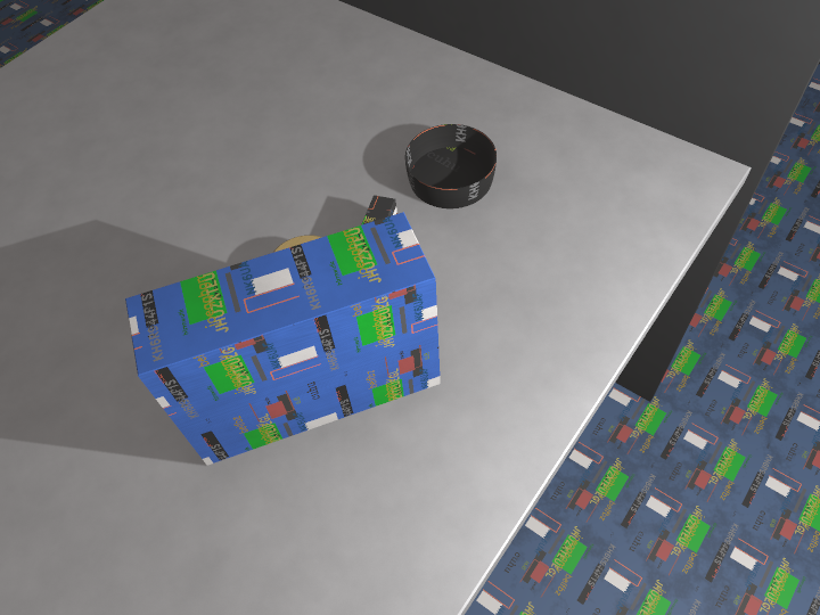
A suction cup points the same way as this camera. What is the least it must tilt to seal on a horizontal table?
Approx. 34 deg.

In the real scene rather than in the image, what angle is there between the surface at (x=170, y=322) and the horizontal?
Approx. 0 deg.

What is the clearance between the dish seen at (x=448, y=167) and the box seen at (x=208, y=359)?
Approx. 16.7 cm.

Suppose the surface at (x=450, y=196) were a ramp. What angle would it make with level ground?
Approx. 86 deg.

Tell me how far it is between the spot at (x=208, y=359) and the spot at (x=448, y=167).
Approx. 45.5 cm.

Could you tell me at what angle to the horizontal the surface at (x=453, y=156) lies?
Approx. 0 deg.

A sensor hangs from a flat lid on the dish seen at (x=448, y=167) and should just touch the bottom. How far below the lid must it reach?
Approx. 3.5 cm.

